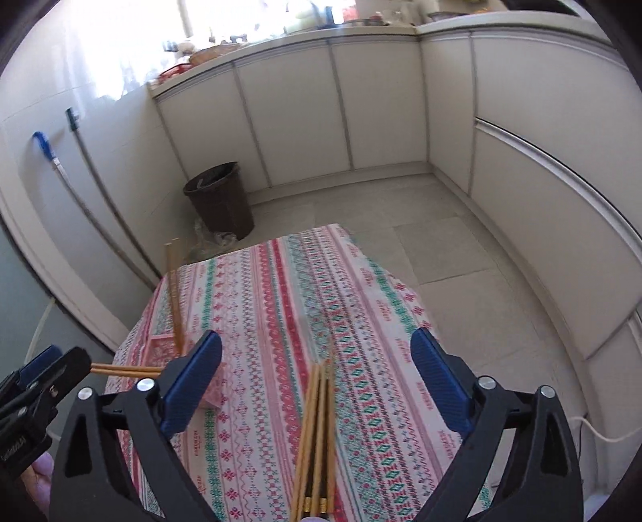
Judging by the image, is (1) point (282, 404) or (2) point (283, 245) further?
(2) point (283, 245)

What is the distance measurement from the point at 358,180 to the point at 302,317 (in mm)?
976

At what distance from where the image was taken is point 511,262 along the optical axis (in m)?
0.662

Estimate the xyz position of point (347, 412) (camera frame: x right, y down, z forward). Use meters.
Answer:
(0.037, 0.179, 0.261)

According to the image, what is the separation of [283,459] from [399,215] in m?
0.934

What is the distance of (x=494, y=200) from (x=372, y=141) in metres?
0.615

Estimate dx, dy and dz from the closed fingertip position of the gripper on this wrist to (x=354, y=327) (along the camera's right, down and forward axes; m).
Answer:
(0.053, 0.053, 0.220)

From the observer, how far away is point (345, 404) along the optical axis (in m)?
0.270

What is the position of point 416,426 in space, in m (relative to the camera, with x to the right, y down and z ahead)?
(0.116, 0.187, 0.227)

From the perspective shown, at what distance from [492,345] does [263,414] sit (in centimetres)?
57.0

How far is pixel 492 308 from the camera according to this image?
57.0 cm

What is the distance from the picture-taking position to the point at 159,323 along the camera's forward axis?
1.387 ft

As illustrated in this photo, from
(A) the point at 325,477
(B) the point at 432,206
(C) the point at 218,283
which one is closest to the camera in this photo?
(A) the point at 325,477

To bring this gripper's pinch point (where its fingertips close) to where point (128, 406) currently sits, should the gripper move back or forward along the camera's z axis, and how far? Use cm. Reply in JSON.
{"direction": "back", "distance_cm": 8.0}

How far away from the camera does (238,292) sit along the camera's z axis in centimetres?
43.5

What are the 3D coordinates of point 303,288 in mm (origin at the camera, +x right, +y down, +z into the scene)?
(-22, 38, 412)

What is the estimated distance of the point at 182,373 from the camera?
74 millimetres

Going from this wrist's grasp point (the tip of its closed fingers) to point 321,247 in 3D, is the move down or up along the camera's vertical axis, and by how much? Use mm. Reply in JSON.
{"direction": "up", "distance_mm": 72}

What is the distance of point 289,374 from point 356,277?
0.189 metres

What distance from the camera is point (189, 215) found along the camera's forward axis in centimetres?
106.2

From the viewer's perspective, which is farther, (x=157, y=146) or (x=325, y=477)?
(x=157, y=146)

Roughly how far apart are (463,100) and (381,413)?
3.112ft

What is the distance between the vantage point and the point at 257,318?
0.384m

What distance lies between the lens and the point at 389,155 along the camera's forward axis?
42.52 inches

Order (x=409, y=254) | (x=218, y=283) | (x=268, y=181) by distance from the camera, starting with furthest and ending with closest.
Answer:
(x=268, y=181) → (x=409, y=254) → (x=218, y=283)

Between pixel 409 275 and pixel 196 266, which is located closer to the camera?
pixel 196 266

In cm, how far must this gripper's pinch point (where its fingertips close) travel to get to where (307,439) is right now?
20.2
